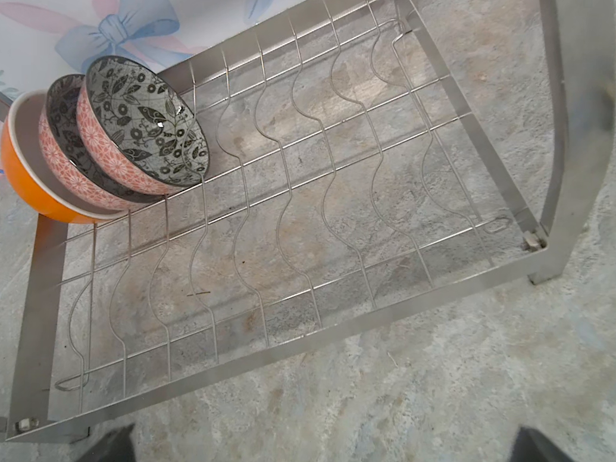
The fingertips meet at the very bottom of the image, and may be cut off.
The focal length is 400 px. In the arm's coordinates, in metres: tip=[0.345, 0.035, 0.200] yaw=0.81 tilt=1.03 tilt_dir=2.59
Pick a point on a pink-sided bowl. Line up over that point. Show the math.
Pink-sided bowl: at (59, 155)
Where the gripper would land: (416, 461)
Error right in the image ≈ -0.220 m
Error up in the image ≈ 0.185 m
Image right, in the arm's axes = (cos(yaw), sin(yaw)) = (cos(0.81), sin(0.81)) = (0.689, 0.724)
Image up, in the arm's axes = (-sin(yaw), cos(yaw)) = (-0.724, 0.689)
Move = error right * image right + error up * image up = -0.220 * (0.689, 0.724) + 0.185 * (-0.724, 0.689) = (-0.286, -0.032) m
Target = tip + move = (0.345, 0.035) + (-0.286, -0.032) = (0.059, 0.003) m
Distance to move = sqrt((-0.286)^2 + (-0.032)^2) = 0.288 m
Lined up before the move (within 0.02 m)? 0.288 >= 0.02, so no
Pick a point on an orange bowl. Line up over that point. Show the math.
Orange bowl: at (22, 175)
Where the gripper would land: (416, 461)
Error right in the image ≈ -0.254 m
Error up in the image ≈ 0.177 m
Image right, in the arm's axes = (cos(yaw), sin(yaw)) = (cos(0.81), sin(0.81)) = (0.689, 0.724)
Image up, in the arm's axes = (-sin(yaw), cos(yaw)) = (-0.724, 0.689)
Move = error right * image right + error up * image up = -0.254 * (0.689, 0.724) + 0.177 * (-0.724, 0.689) = (-0.303, -0.062) m
Target = tip + move = (0.345, 0.035) + (-0.303, -0.062) = (0.042, -0.027) m
Distance to move = sqrt((-0.303)^2 + (-0.062)^2) = 0.309 m
Lined up before the move (within 0.02 m)? 0.309 >= 0.02, so no
